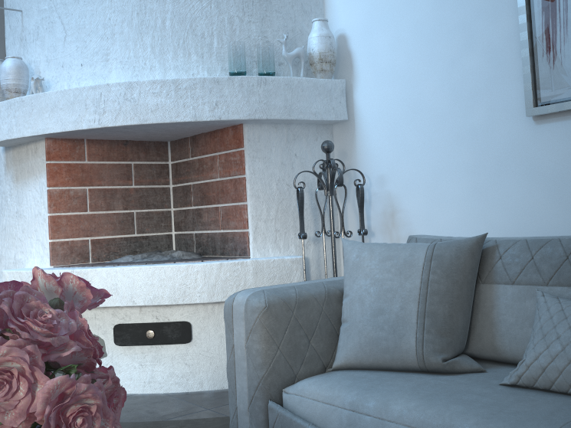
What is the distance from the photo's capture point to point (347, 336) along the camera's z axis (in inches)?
91.7

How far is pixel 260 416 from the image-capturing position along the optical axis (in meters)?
2.31

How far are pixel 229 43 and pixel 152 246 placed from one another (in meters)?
1.34

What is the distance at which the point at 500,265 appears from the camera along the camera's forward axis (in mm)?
2290

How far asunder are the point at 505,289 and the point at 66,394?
193 cm

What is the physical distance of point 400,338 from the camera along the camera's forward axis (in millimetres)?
2206

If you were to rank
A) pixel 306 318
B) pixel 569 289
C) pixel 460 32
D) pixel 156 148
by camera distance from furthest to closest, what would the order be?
pixel 156 148 → pixel 460 32 → pixel 306 318 → pixel 569 289

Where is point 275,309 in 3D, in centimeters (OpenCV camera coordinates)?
(-3, 32, 232)

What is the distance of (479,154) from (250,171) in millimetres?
1168

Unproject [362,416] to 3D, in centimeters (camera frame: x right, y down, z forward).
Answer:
(22, 59, 200)

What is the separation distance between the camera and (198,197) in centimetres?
393

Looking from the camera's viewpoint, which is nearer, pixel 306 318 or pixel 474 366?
pixel 474 366

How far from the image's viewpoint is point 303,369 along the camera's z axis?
2.37m

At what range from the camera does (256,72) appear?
11.9 feet

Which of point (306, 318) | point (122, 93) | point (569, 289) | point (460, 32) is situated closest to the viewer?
point (569, 289)

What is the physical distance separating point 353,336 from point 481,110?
4.41 ft

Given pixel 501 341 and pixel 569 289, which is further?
pixel 501 341

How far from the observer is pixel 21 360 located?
0.52m

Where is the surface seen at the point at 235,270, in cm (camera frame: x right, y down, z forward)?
(-25, 28, 343)

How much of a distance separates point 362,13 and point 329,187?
39.0 inches

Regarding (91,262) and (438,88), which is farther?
(91,262)

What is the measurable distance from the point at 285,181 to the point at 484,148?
1.07 m

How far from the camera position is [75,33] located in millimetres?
3650
